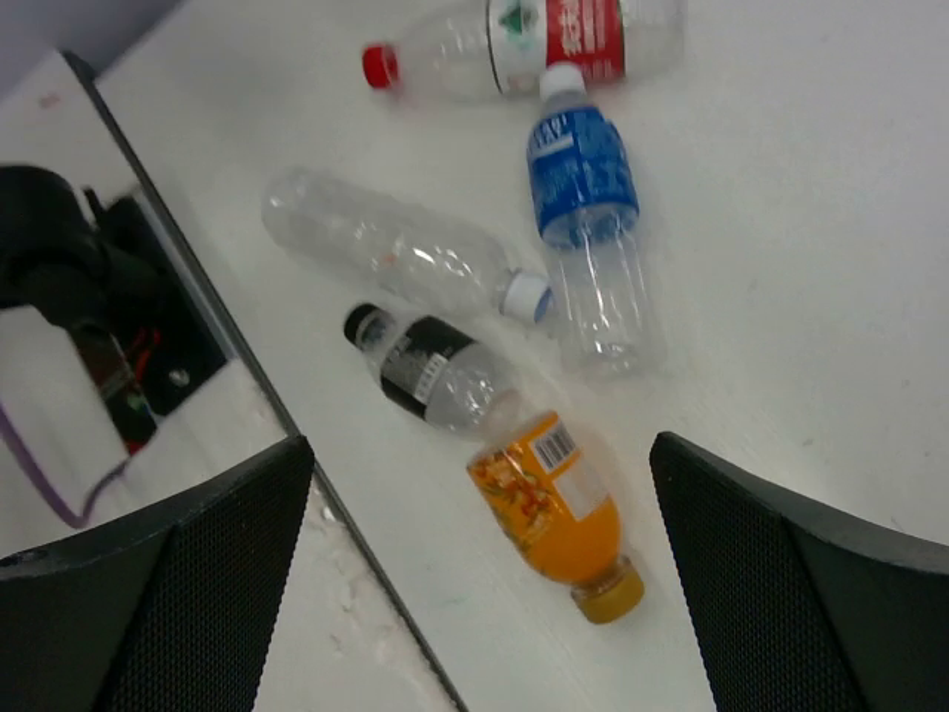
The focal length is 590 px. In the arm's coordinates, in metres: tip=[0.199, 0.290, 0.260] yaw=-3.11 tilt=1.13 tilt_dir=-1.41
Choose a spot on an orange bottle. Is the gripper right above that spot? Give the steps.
Orange bottle: pixel (552, 505)
Going straight down, the gripper lands at: (573, 473)
Error right in the image ≈ -0.012 m
Error up in the image ≈ -0.017 m
Image right, in the arm's axes = (cos(yaw), sin(yaw)) = (cos(-3.11), sin(-3.11)) = (-1.000, -0.032)
Image up, in the arm's axes = (-sin(yaw), cos(yaw)) = (0.032, -1.000)
Move = error right · image right + error up · image up = -0.012 · (-1.000, -0.032) + (-0.017) · (0.032, -1.000) = (0.011, 0.017) m
New position = tip + move = (0.199, 0.290) + (0.011, 0.017) = (0.210, 0.307) m
Length of the move = √(0.011² + 0.017²) = 0.02025 m
Lined up (within 0.02 m)? 0.02025 ≥ 0.02, so no
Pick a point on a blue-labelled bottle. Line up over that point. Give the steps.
Blue-labelled bottle: pixel (582, 178)
Going straight down, the gripper lands at: (573, 473)
Error right in the image ≈ 0.013 m
Error up in the image ≈ 0.172 m
Image right, in the arm's axes = (cos(yaw), sin(yaw)) = (cos(-3.11), sin(-3.11)) = (-1.000, -0.032)
Image up, in the arm's axes = (-sin(yaw), cos(yaw)) = (0.032, -1.000)
Move = error right · image right + error up · image up = 0.013 · (-1.000, -0.032) + 0.172 · (0.032, -1.000) = (-0.007, -0.172) m
New position = tip + move = (0.199, 0.290) + (-0.007, -0.172) = (0.192, 0.118) m
Length of the move = √((-0.007)² + (-0.172)²) = 0.172 m
Lined up before the move (within 0.02 m)? 0.172 ≥ 0.02, so no
